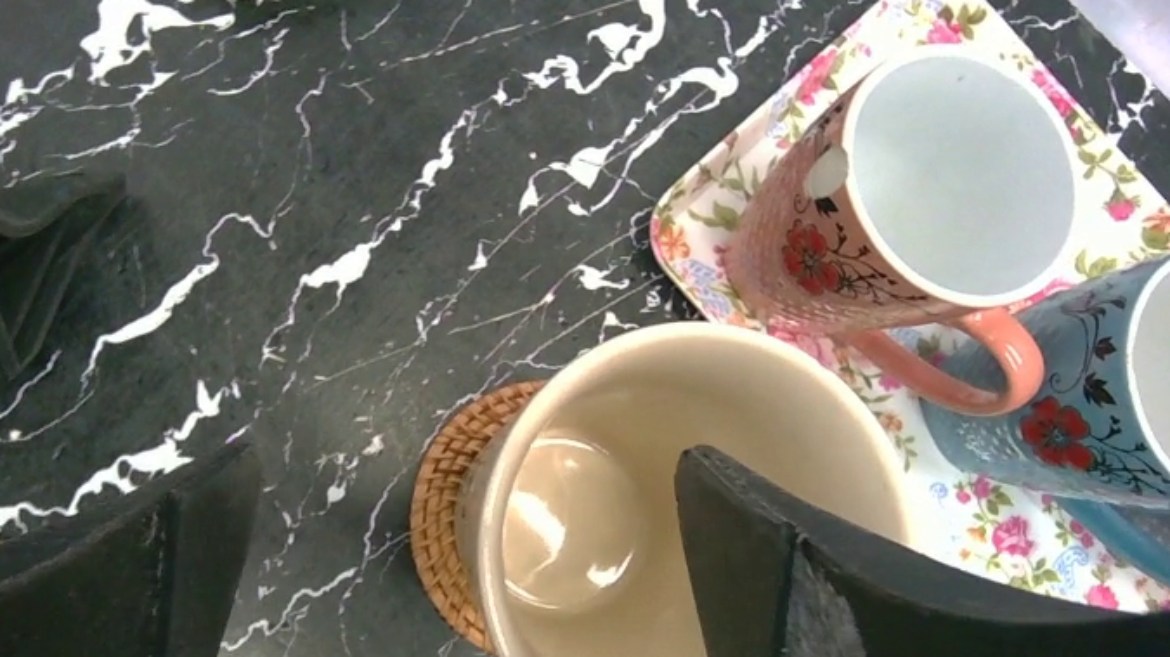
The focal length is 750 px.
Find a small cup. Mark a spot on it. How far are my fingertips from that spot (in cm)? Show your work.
Where the fingertips would meet: at (464, 461), depth ≈ 14.9 cm
Small cup: at (909, 217), depth ≈ 26.6 cm
Ahead = object depth - fingertip depth = 26.6 - 14.9 = 11.7 cm
Right of the fingertips ≈ 15.2 cm
Down from the fingertips ≈ -7.3 cm
Total distance = √(ahead² + right² + down²) = √(11.7² + 15.2² + (-7.3)²) = 20.5 cm
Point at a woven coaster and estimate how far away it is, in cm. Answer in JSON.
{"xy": [468, 429], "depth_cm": 28.0}
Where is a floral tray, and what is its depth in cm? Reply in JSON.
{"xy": [1014, 541], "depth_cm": 31.8}
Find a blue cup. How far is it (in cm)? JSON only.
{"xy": [1122, 434], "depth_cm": 22.0}
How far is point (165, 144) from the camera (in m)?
0.28
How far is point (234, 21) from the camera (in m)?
0.29
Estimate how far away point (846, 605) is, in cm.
7.9
